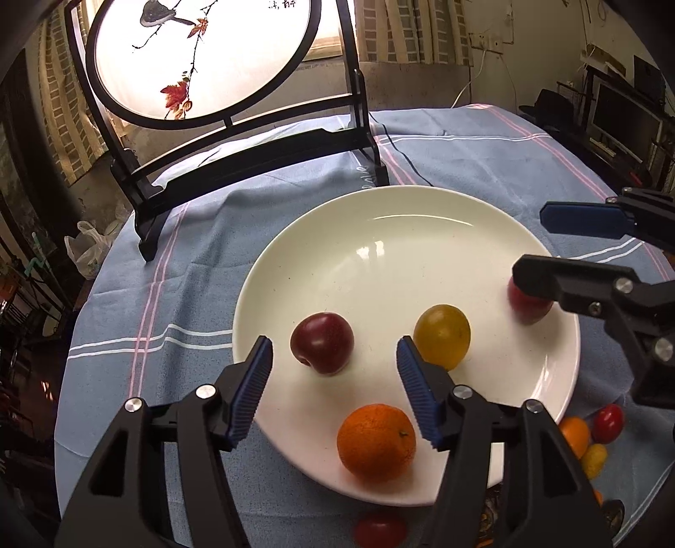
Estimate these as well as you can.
**Question:** If the dark red plum's image x-coordinate (increasing rightward) were mistakenly reported using the yellow fruit located at (442, 336)'s, would the value be too large or too small?
A: too large
B: too small
**Answer:** A

**Question:** Scanning the picture left to right like English text, which would you reach first, the yellow fruit located at (442, 336) or the dark red plum?
A: the yellow fruit
B: the dark red plum
**Answer:** B

